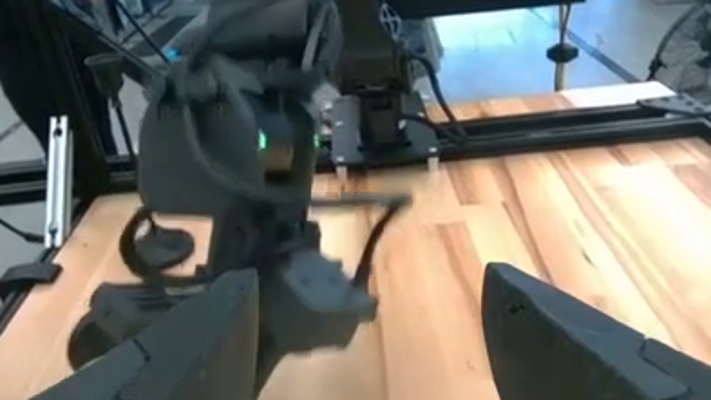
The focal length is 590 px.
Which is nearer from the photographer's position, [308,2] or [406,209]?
[308,2]

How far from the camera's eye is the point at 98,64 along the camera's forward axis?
0.468 meters

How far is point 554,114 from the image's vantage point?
71.7 cm

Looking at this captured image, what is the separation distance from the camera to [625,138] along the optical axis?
2.237ft

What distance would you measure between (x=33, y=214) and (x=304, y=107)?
51.5 cm

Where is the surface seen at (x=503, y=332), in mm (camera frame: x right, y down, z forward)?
(24, 21, 98)

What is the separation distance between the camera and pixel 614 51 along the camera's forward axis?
3.353 meters

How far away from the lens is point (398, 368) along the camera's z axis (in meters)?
0.423

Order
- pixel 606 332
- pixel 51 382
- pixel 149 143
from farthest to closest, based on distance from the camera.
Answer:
pixel 51 382, pixel 149 143, pixel 606 332

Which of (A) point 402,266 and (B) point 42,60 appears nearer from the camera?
(A) point 402,266

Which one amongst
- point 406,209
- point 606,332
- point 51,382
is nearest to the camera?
point 606,332

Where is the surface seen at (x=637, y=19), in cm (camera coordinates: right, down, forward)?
(179.7, -116.0, 381.8)

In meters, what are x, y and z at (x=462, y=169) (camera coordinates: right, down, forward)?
(0.117, -0.035, 0.661)

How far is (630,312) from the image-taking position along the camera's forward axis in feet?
1.478

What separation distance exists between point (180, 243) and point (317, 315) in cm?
30.8

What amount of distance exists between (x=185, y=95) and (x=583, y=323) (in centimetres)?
23.3

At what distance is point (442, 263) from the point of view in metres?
0.521

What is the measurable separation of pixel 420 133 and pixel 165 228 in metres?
0.311

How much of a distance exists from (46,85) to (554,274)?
554mm

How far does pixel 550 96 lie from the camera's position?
80.7 centimetres

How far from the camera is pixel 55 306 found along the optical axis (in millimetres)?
514

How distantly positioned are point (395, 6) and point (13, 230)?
2.071 feet
